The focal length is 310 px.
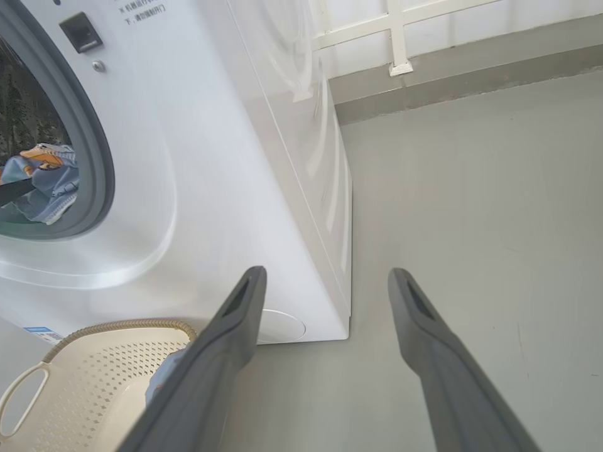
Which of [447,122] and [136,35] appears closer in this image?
[136,35]

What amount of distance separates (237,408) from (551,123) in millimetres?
851

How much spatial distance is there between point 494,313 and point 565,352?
0.09m

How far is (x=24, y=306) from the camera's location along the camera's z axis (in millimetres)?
476

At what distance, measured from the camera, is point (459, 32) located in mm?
939

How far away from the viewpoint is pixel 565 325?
0.37m

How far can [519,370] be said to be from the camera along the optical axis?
0.36m

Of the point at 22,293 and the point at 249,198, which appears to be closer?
the point at 249,198

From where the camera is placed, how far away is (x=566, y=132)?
2.023ft

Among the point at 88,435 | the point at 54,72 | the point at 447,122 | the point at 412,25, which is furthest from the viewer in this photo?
the point at 412,25

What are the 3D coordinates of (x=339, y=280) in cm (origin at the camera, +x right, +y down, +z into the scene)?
(5.3, 7.5, 42.5)

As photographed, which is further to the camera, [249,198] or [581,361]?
[581,361]

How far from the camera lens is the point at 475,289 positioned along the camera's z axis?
45.1 centimetres

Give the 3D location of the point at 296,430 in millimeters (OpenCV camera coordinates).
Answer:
(-6, 269, 401)

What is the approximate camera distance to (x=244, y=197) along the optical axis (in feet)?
0.89

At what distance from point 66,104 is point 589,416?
1.925 feet

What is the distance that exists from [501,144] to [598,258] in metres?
0.34

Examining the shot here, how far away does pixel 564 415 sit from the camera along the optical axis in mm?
311

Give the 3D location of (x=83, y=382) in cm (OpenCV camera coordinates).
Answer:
(-34.6, 24.8, 49.0)

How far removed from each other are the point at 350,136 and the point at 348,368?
665mm

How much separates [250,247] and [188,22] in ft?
0.65

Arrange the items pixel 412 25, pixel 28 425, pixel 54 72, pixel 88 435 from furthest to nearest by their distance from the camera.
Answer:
pixel 412 25 > pixel 88 435 > pixel 28 425 > pixel 54 72

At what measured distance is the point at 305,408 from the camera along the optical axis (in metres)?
0.42
